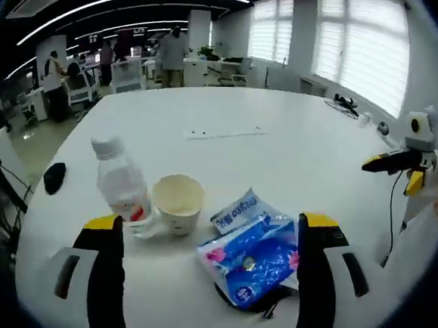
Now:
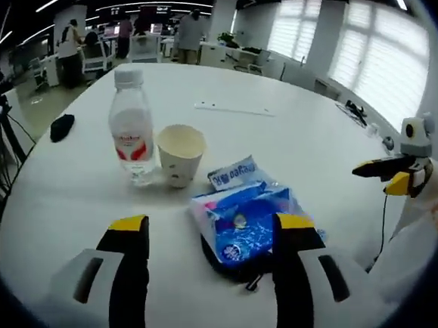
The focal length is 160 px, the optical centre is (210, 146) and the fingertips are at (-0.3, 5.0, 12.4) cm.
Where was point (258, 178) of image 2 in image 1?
[261, 212]
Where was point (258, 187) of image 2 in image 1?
[262, 221]
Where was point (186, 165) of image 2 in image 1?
[186, 220]
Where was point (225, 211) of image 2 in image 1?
[234, 260]
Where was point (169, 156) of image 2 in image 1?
[169, 215]
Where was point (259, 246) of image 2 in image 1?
[270, 281]
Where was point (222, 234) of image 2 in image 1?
[234, 279]
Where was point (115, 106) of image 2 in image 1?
[101, 172]
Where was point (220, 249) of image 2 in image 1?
[234, 293]
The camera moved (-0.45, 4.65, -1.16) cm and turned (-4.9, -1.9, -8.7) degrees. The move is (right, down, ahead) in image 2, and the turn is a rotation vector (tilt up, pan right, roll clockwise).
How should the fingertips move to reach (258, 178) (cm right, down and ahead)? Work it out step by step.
In image 1: (261, 212)
Lens distortion: too large to triangulate
Estimated depth ≈ 27.8 cm
Right of the camera ≈ 8.7 cm
Down from the camera ≈ 5.9 cm
From the fingertips = (right, down, depth) − fingertips = (8.7, 5.9, 27.8) − (-0.3, 5.0, 12.4) = (9.0, 0.9, 15.4) cm
Between the fingers? no
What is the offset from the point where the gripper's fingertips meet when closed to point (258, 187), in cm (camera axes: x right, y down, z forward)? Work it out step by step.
In image 1: (262, 221)
Lens distortion: too large to triangulate
Estimated depth ≈ 23.7 cm
Right of the camera ≈ 7.5 cm
Down from the camera ≈ 6.3 cm
From the fingertips = (right, down, depth) − fingertips = (7.5, 6.3, 23.7) − (-0.3, 5.0, 12.4) = (7.8, 1.3, 11.3) cm
Between the fingers? no
